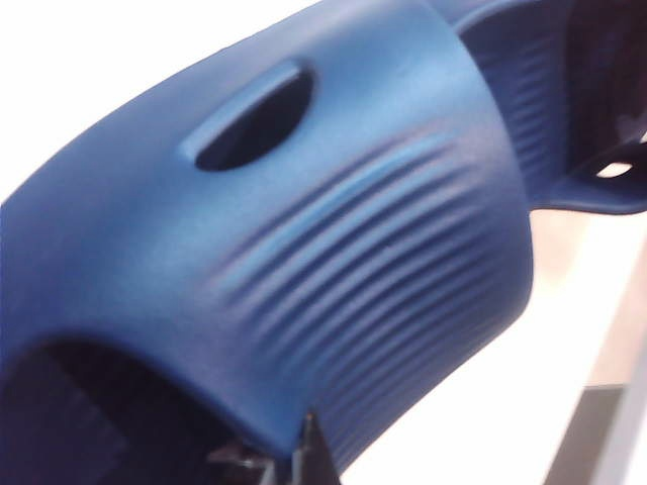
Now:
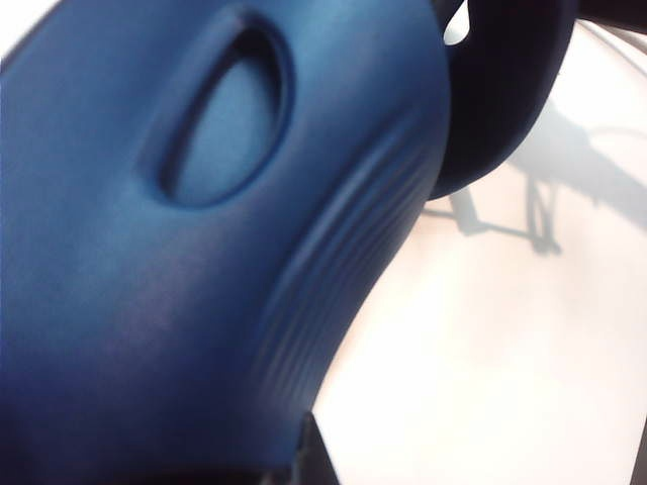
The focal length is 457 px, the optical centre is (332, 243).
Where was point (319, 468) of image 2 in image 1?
on the gripper
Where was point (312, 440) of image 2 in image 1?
on the gripper
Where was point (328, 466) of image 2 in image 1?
on the gripper
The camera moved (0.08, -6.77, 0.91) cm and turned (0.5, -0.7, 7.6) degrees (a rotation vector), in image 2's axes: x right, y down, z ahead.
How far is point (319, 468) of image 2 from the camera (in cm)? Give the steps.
Same point in image 1: it moves with the camera, so can't triangulate
Estimated depth ≈ 7.9 cm
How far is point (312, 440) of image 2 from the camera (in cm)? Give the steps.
Same point in image 1: it moves with the camera, so can't triangulate
Estimated depth ≈ 8.5 cm
